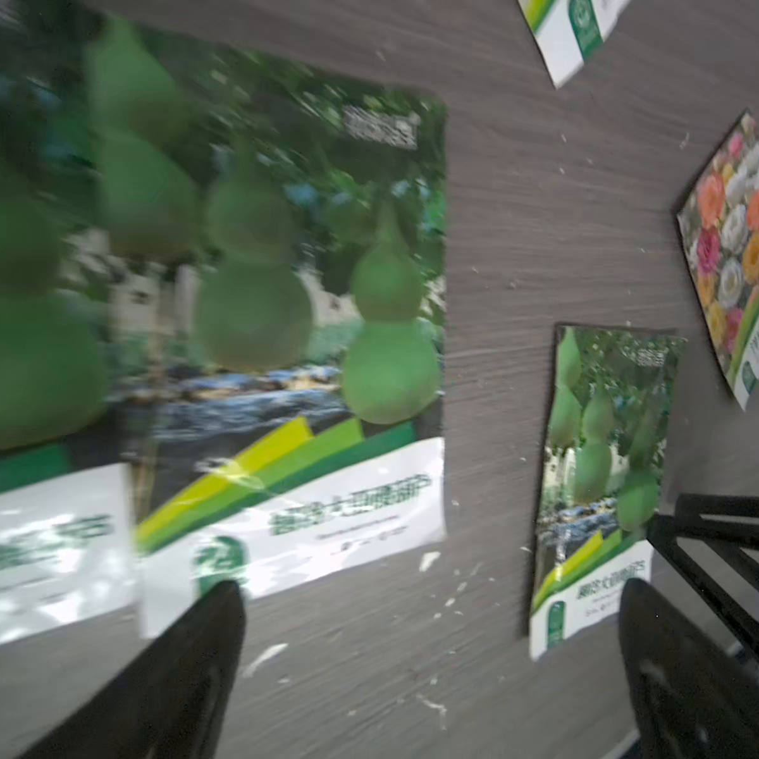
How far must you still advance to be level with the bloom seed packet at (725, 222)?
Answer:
About 9.3 in
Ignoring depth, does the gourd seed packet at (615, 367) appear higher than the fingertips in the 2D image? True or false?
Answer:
True
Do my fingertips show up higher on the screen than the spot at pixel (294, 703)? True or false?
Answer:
True
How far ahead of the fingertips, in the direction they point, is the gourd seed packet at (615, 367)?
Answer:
About 6.3 in
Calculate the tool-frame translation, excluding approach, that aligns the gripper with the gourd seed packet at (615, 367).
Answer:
Right: 4.5 in, down: 1.0 in
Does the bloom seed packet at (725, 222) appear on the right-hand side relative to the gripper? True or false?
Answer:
True
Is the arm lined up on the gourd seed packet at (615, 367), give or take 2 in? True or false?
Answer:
False
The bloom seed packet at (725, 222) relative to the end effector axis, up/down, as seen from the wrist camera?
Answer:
Up: 1.5 in
